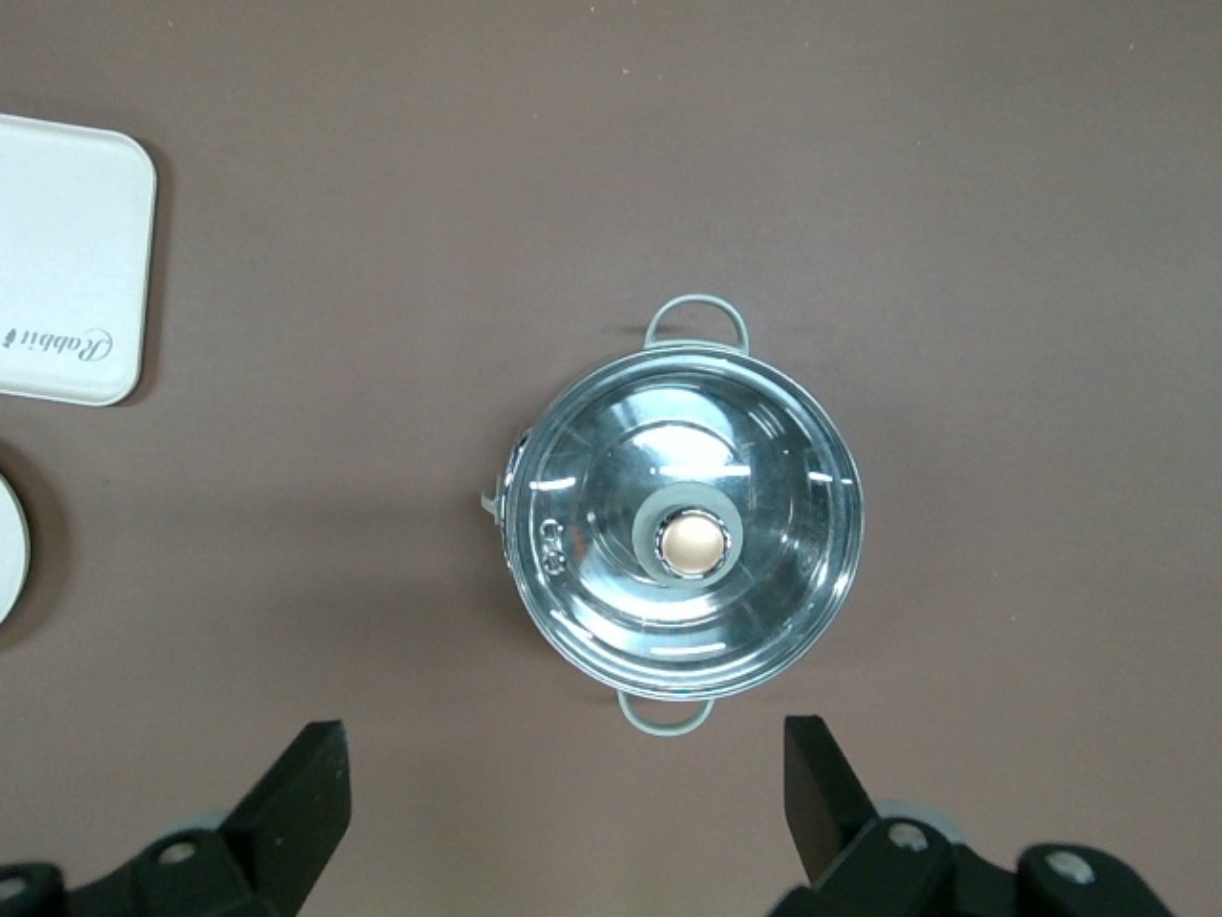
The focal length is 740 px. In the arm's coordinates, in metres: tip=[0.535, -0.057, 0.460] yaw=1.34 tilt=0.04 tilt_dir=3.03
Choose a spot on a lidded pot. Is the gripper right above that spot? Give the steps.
Lidded pot: pixel (682, 537)
Going straight down, the gripper lands at: (599, 496)
Gap right in the image ≈ 0.052 m
Gap up in the image ≈ -0.007 m
Image right, in the arm's axes = (cos(yaw), sin(yaw)) = (cos(1.34), sin(1.34)) = (0.229, 0.973)
Image up, in the arm's axes = (-sin(yaw), cos(yaw)) = (-0.973, 0.229)
Move = gap right · image right + gap up · image up = 0.052 · (0.229, 0.973) + (-0.007) · (-0.973, 0.229) = (0.019, 0.049) m
Target = tip + move = (0.535, -0.057) + (0.019, 0.049) = (0.554, -0.008) m
Length of the move = √(0.019² + 0.049²) = 0.053 m
Lined up (within 0.02 m)? 0.053 ≥ 0.02, so no
